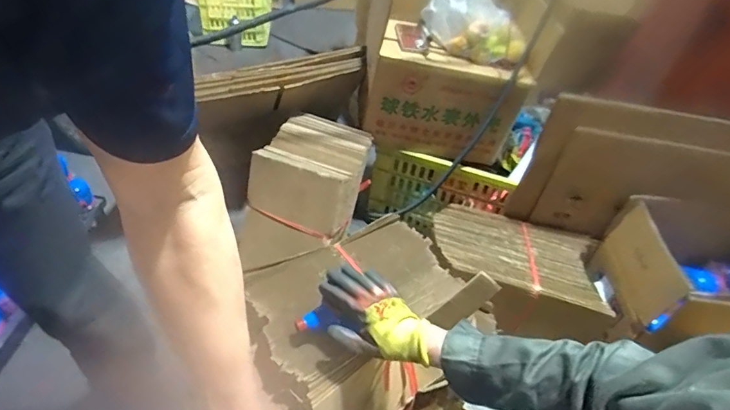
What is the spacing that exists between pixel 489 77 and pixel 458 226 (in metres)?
0.39

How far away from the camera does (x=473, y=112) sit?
1224mm

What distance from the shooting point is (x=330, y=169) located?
112.7cm

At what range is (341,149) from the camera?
122.3 centimetres

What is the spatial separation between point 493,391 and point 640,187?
744 mm

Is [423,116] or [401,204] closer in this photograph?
[423,116]

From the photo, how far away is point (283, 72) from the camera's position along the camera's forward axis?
1.25 meters

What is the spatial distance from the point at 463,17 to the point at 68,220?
40.18 inches

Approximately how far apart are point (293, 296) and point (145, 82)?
60.6 cm

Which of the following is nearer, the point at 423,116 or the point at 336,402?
the point at 336,402

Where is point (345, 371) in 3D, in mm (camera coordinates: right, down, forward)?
(-31, 256, 714)

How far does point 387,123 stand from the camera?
4.246ft

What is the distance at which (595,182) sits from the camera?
1.17 m

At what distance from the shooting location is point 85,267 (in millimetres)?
623

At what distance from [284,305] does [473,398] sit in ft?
1.11

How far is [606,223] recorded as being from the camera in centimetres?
120.8

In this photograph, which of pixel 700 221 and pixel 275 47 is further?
pixel 275 47

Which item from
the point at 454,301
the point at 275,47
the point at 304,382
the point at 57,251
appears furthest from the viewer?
the point at 275,47

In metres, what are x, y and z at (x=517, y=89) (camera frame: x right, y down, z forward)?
(0.380, -0.290, 1.199)

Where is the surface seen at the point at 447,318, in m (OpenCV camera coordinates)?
(0.136, 0.191, 0.791)

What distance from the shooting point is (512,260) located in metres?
1.15

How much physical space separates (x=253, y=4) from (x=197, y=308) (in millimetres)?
2256

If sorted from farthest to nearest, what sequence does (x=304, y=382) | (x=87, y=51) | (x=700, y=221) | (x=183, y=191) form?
1. (x=700, y=221)
2. (x=304, y=382)
3. (x=183, y=191)
4. (x=87, y=51)
